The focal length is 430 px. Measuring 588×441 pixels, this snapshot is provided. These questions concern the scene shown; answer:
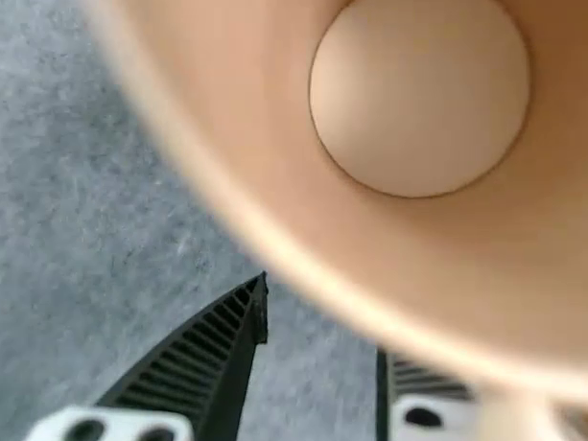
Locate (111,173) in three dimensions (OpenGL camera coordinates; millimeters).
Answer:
(-91, 24, -217)

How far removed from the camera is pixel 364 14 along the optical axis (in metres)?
0.191

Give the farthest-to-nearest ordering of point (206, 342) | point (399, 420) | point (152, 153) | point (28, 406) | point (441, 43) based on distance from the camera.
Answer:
1. point (28, 406)
2. point (152, 153)
3. point (441, 43)
4. point (206, 342)
5. point (399, 420)

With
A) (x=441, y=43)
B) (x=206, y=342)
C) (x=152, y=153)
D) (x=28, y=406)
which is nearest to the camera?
(x=206, y=342)

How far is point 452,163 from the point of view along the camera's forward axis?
190mm

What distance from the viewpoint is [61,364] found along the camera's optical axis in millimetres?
230

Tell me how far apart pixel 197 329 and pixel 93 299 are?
14.4 cm

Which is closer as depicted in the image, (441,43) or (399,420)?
(399,420)

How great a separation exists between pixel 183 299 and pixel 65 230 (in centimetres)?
7.2

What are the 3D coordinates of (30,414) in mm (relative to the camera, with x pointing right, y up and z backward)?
(-145, -107, -237)

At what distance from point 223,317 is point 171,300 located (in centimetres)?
11.3

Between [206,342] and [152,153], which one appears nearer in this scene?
[206,342]

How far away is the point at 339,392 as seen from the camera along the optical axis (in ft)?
0.682

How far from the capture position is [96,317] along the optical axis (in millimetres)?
225

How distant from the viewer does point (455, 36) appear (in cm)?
18.6

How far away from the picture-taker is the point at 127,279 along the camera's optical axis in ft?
0.722

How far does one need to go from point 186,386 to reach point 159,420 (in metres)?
0.013

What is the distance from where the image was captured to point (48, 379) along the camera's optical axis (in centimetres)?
23.3

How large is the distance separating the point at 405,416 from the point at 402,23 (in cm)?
16.7

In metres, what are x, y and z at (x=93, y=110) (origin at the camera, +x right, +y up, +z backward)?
(-0.100, 0.055, -0.216)

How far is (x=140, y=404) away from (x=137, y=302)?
0.486 ft

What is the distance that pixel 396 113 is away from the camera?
193mm

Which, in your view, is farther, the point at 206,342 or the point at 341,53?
the point at 341,53
